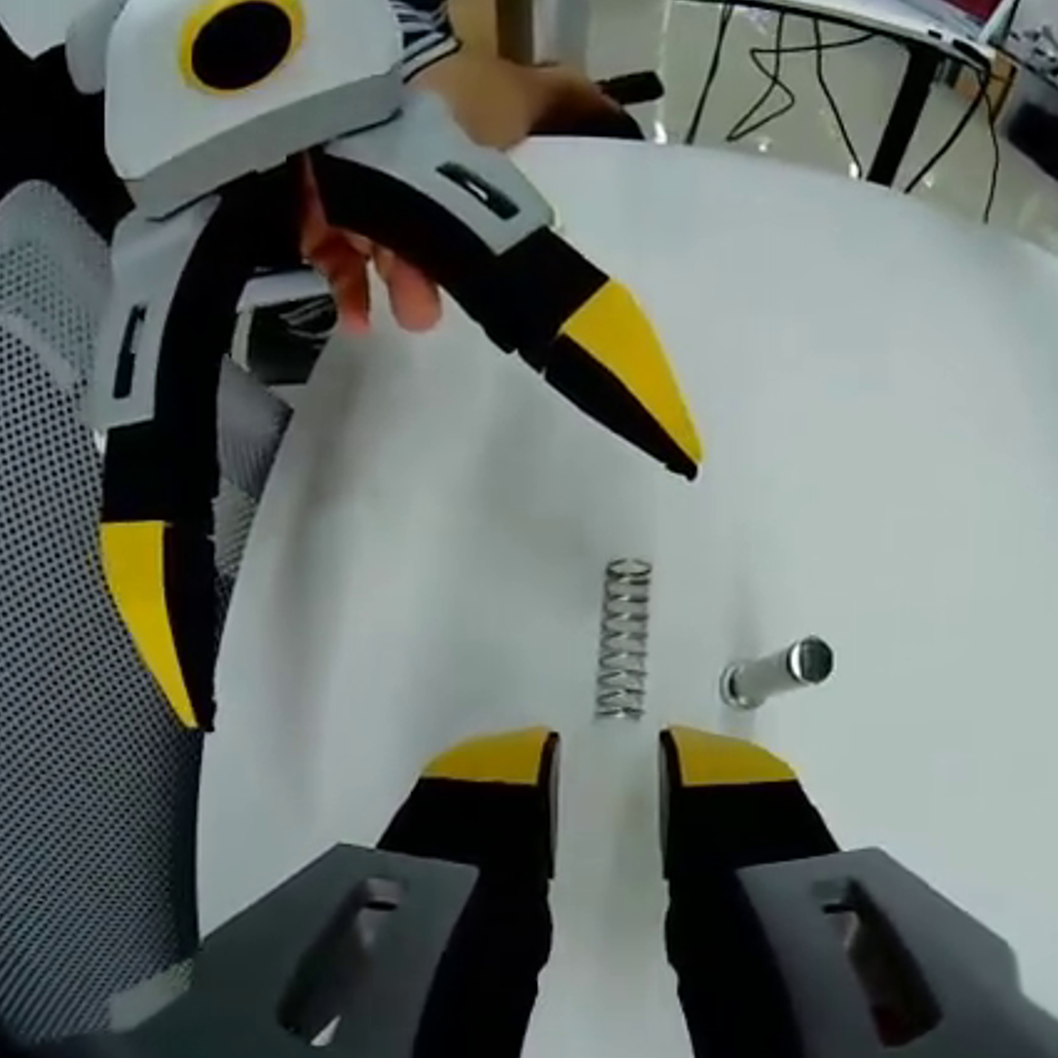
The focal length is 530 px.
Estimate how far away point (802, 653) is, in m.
0.109
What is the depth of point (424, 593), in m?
0.177
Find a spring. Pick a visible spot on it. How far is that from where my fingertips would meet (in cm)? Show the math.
Where the fingertips would meet: at (605, 746), depth ≈ 12.5 cm
Spring: at (628, 576), depth ≈ 17.9 cm
Forward = object depth − fingertip depth = 17.9 − 12.5 = 5.4 cm
Right of the fingertips ≈ 0.9 cm
Down from the fingertips ≈ -3.8 cm
Total distance = √(forward² + right² + down²) = √(5.4² + 0.9² + (-3.8)²) = 6.7 cm
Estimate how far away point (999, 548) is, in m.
0.184
